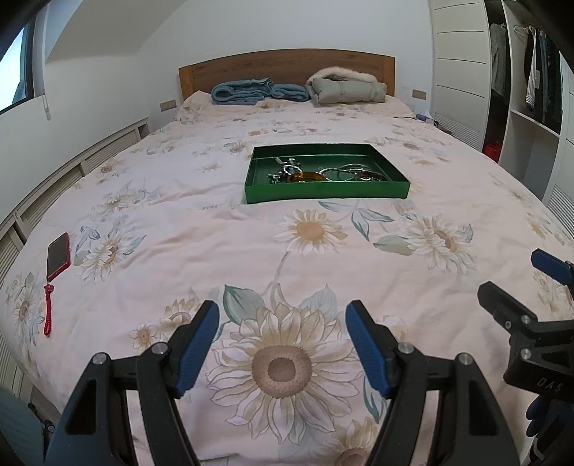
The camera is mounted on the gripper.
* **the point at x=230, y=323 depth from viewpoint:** 212 millimetres.
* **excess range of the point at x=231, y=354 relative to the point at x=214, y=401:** 33 millimetres.
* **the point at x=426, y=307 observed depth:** 203 millimetres.
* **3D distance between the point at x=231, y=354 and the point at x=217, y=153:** 609 millimetres.
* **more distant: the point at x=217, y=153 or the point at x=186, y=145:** The point at x=186, y=145.
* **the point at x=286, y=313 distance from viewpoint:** 215 millimetres.
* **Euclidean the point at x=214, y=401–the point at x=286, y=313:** 113 millimetres.
